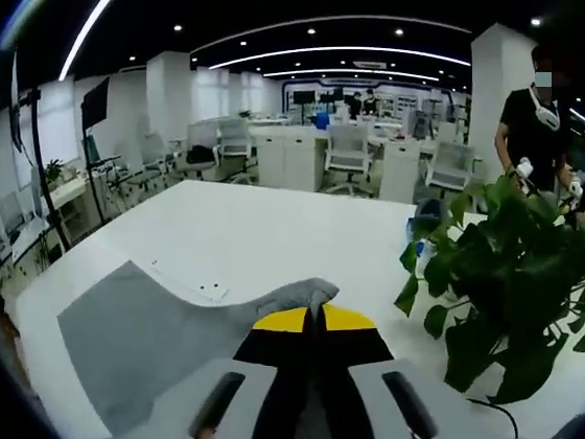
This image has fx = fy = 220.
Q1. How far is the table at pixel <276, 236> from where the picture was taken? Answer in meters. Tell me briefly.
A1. I'd say 0.65 m.

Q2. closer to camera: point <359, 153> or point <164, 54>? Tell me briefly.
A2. That's point <359, 153>.

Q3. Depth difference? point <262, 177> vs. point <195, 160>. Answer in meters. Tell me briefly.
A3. 0.39 m, approximately.

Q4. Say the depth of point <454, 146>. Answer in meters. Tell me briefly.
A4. Close to 1.74 m.

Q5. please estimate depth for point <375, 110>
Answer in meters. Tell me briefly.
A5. Estimated at 4.72 m.

